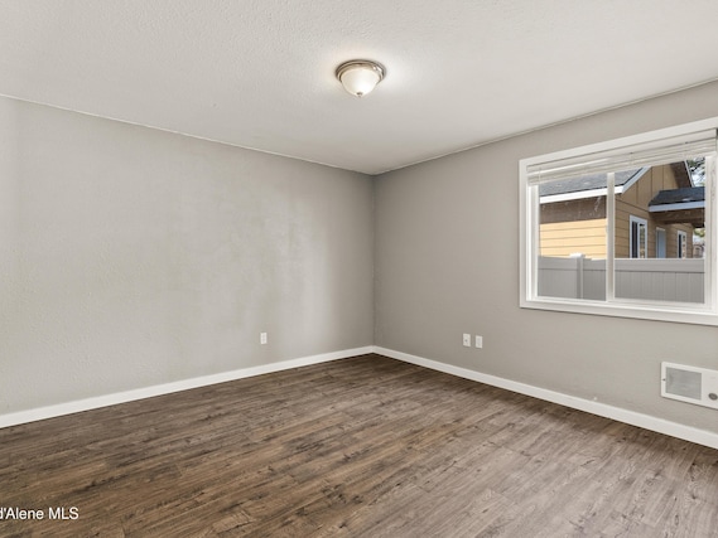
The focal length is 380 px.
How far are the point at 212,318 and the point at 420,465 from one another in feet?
8.15

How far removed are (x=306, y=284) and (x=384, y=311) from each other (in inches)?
46.3

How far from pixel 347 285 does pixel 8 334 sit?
3309 millimetres

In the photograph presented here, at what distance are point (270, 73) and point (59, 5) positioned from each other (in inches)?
43.0

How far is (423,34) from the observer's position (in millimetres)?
2091

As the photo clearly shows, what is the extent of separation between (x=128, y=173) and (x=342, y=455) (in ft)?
9.63

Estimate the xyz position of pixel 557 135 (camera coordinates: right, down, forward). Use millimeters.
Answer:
(1727, -1167, 3380)

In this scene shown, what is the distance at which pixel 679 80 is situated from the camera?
2.59m

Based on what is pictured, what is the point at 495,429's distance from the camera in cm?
285

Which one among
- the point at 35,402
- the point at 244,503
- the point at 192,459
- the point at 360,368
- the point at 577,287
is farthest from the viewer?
the point at 360,368

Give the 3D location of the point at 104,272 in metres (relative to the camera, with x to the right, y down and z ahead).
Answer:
(-2.16, 0.03, 3.20)

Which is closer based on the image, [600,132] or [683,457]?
[683,457]

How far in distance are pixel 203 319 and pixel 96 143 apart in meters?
1.79

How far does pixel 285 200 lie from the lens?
4391mm

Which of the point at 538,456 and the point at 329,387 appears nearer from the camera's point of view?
the point at 538,456

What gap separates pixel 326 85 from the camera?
2.65 metres

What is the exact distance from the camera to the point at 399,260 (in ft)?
16.0

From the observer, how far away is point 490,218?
388 centimetres

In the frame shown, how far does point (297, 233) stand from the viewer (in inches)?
177

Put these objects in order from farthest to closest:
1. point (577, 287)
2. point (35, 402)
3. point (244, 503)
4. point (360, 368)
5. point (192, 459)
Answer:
point (360, 368) → point (577, 287) → point (35, 402) → point (192, 459) → point (244, 503)

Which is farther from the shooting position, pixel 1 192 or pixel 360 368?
pixel 360 368

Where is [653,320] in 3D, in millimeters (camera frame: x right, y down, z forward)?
(2163, 382, 2864)

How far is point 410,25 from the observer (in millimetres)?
2016
